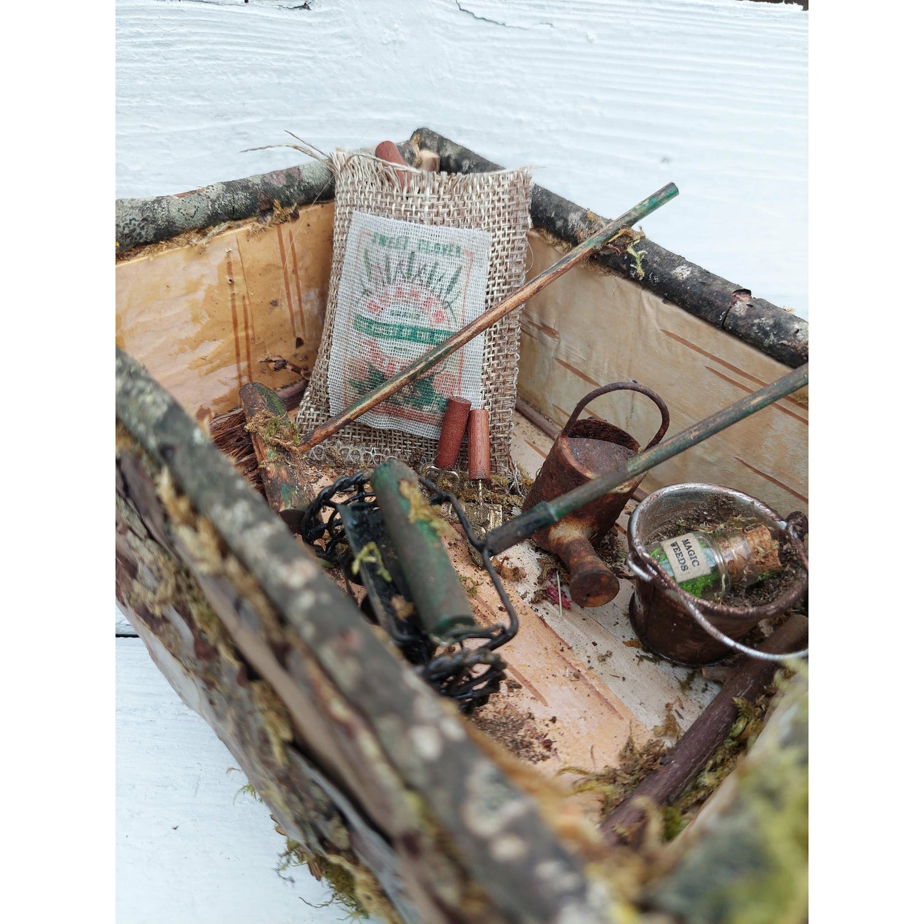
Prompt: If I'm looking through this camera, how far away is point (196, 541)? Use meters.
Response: approximately 0.143 m

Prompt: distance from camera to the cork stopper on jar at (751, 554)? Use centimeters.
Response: approximately 19.6 cm

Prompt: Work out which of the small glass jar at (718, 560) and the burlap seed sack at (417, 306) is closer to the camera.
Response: the small glass jar

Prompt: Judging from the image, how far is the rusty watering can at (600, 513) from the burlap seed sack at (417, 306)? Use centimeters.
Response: approximately 6.2 cm

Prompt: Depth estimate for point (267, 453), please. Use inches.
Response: approximately 8.7 in

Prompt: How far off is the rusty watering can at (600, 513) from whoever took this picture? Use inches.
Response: approximately 8.3 in

